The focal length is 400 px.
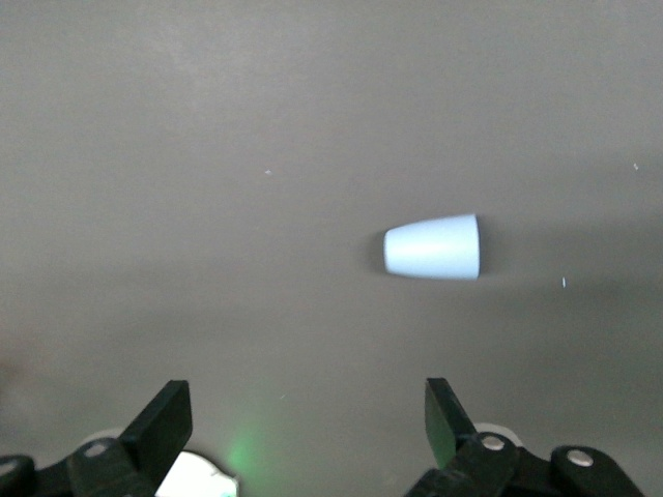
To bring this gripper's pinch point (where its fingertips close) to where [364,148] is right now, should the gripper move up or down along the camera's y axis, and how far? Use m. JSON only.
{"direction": "up", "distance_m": 0.193}

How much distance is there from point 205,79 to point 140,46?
9.4 cm

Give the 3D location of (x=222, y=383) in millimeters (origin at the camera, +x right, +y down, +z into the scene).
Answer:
(-180, 210, 642)

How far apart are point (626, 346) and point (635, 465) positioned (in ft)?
0.639

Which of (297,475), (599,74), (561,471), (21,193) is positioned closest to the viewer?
(561,471)

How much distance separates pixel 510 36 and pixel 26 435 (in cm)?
100.8

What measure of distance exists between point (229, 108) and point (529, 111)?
1.201 feet

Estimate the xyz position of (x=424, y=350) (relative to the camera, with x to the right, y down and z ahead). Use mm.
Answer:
(128, 139, 573)

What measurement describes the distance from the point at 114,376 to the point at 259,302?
0.998 feet

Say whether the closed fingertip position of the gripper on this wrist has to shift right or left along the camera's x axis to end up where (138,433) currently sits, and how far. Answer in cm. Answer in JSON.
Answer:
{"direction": "left", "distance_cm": 4.7}

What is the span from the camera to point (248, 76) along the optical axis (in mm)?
499

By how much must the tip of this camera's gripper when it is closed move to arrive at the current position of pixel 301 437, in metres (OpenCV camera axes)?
(-0.043, 0.238, 0.486)

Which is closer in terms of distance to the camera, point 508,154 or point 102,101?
point 508,154

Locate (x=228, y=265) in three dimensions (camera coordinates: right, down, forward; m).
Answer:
(-0.153, 0.018, 0.579)

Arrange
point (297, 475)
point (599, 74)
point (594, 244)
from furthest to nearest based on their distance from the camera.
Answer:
1. point (297, 475)
2. point (594, 244)
3. point (599, 74)

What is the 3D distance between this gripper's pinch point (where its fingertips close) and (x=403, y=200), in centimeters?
38.8

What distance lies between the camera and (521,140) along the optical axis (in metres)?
0.474

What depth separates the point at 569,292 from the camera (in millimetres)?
518

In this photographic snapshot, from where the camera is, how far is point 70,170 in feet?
1.872

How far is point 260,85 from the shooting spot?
1.639 feet

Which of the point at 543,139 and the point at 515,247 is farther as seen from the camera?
the point at 515,247

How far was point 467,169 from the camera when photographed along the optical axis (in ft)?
1.618

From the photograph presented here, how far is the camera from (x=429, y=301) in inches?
21.69

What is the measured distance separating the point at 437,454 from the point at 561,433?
1.870ft

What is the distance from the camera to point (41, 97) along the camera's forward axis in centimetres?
54.5

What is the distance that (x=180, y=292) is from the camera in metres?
0.603

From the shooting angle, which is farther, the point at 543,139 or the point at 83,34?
the point at 83,34
